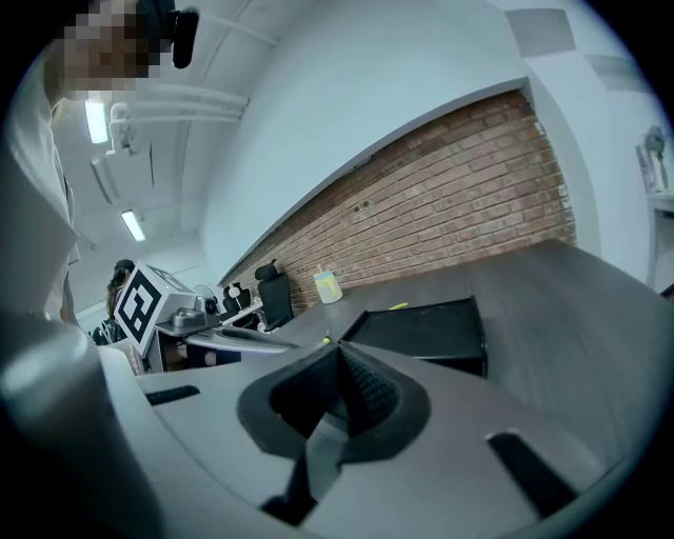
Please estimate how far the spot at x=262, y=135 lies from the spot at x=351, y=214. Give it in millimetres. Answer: 1055
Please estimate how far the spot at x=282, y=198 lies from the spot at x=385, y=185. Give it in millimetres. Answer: 750
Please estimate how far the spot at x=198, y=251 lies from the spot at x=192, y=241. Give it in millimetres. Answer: 314
